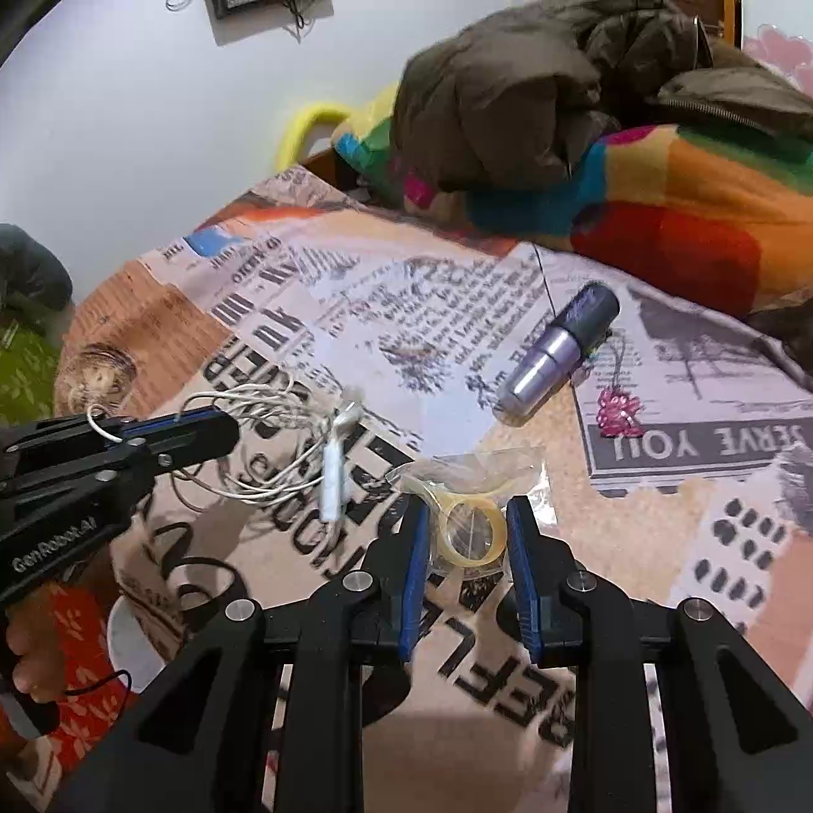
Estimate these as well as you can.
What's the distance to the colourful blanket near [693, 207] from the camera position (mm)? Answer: 245 millimeters
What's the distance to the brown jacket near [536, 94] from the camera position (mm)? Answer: 195 millimeters
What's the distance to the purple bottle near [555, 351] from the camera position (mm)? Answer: 181 millimeters
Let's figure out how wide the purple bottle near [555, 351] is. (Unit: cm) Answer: 2.5 centimeters
